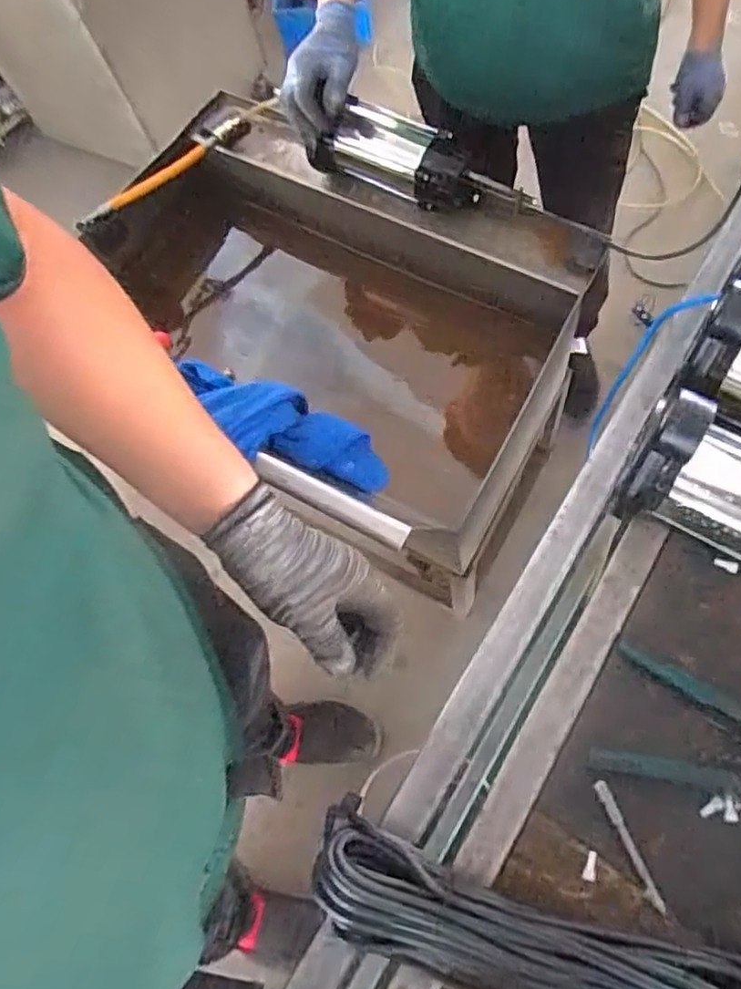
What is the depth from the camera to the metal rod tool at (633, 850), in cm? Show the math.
Edges: (597, 780), (665, 919)
Actual size across the view ≈ 12.4 cm
Size in the image = √((665 − 597)² + (919 − 780)²) = 155 px
Focal length ≈ 690 px
Depth = focal length × actual size ÷ size in the image = 690 × 12.4 ÷ 155 = 55.2 cm
